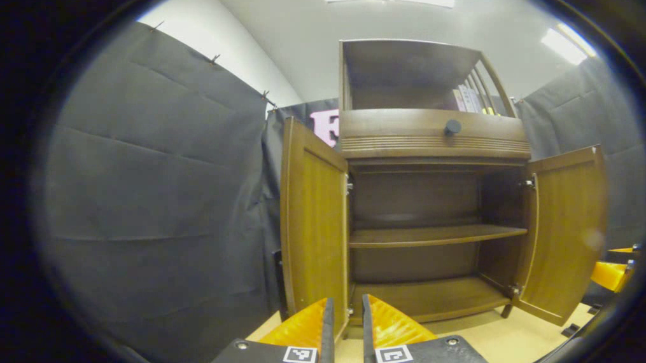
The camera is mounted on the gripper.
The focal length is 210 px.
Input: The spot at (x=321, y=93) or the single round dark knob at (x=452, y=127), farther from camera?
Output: the spot at (x=321, y=93)
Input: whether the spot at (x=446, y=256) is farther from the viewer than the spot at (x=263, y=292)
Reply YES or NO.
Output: NO
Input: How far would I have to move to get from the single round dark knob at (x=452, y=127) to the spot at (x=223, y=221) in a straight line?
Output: 116.8 cm
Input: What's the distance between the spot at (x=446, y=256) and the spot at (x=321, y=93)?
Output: 268.6 cm
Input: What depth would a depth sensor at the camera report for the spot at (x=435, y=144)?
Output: 47.9 cm
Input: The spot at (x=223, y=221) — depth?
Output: 104.4 cm
